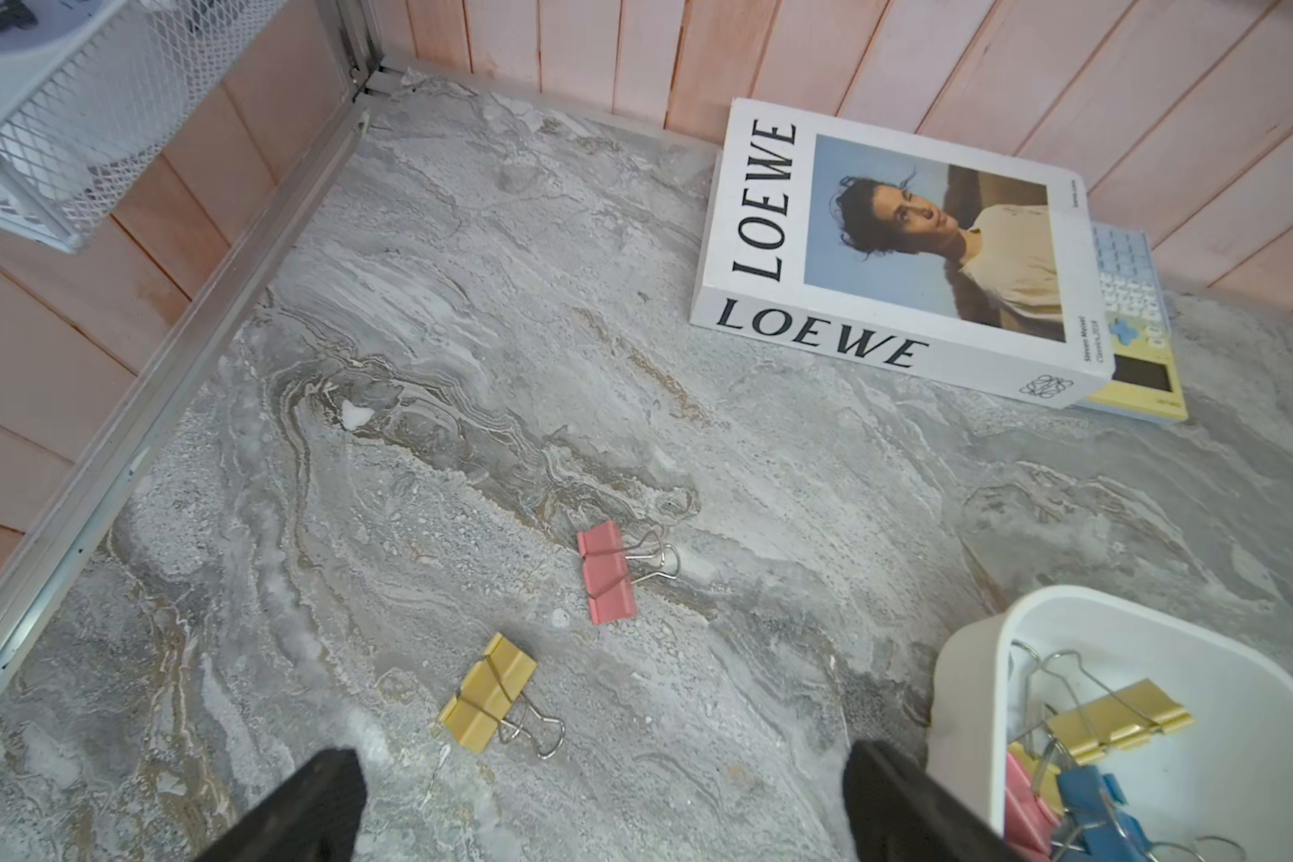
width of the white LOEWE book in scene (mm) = 174
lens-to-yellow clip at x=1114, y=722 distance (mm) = 252
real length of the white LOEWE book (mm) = 268
